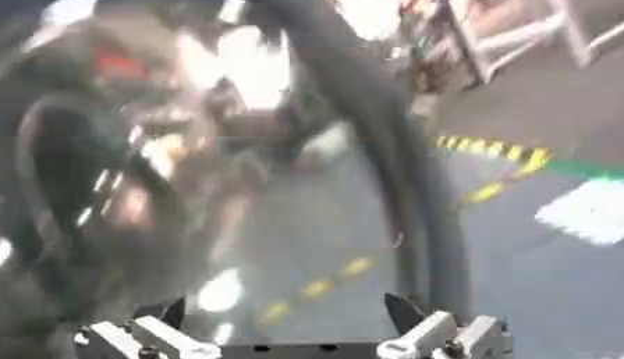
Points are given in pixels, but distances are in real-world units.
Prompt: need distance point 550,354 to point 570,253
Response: roughly 0.346 metres

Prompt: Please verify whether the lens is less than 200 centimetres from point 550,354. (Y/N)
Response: Y

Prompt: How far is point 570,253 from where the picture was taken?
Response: roughly 1.132 metres

